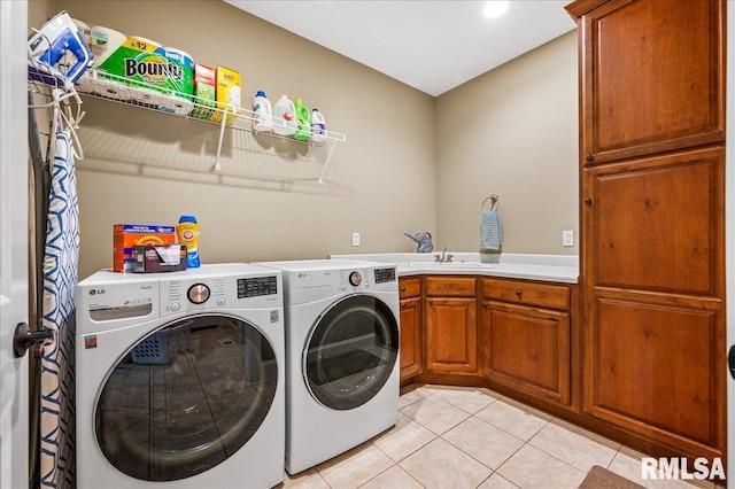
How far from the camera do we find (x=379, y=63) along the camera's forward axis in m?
2.71

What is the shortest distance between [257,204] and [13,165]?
1.61m

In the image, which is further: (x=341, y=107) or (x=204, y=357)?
(x=341, y=107)

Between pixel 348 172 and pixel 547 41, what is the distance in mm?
1757

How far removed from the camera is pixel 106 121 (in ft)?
5.66

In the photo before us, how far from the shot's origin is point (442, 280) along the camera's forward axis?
7.60 ft

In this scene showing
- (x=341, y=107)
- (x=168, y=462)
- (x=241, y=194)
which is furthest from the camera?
(x=341, y=107)

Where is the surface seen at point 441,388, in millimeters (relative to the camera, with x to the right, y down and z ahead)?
(527, 1026, 2365)

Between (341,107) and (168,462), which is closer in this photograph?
(168,462)

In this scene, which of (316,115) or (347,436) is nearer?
(347,436)

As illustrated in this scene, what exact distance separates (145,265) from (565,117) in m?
2.72

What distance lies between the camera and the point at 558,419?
6.38 ft

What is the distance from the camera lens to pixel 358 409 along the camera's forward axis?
1674mm

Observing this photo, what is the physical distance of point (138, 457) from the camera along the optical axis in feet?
3.78

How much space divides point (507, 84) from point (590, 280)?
178 centimetres

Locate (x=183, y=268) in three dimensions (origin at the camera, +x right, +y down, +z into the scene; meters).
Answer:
(-0.80, 0.10, 1.45)

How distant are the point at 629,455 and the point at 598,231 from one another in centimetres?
111

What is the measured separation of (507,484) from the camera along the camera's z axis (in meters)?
1.45

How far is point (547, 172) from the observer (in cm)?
249

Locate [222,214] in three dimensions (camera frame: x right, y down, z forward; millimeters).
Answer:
(-899, -188, 2057)

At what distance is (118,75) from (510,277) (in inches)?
93.3

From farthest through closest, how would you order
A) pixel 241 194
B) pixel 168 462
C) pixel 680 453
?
pixel 241 194 → pixel 680 453 → pixel 168 462

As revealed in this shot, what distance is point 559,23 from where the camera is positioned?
7.43 ft
